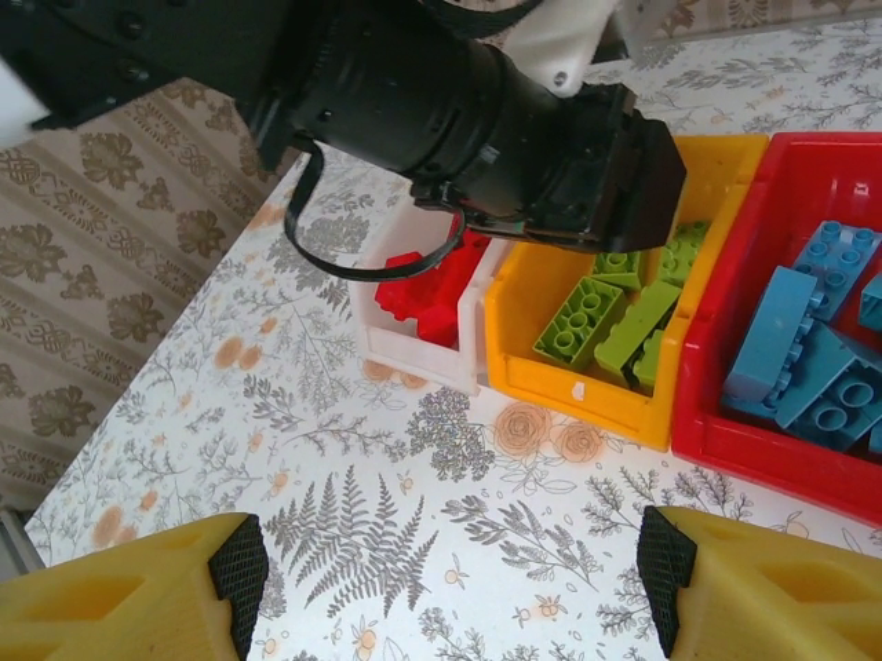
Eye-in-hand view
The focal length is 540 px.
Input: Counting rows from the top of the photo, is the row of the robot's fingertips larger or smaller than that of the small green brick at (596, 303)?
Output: larger
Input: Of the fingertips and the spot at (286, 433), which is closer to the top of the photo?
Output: the spot at (286, 433)
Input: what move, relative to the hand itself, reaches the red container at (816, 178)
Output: right: 205 mm / up: 24 mm / forward: 230 mm
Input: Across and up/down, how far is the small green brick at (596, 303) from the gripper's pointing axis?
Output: right: 103 mm / down: 66 mm
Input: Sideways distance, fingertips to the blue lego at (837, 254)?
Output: right: 221 mm
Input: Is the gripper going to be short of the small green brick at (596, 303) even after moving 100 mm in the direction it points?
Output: yes
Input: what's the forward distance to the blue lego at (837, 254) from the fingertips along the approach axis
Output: 218 mm
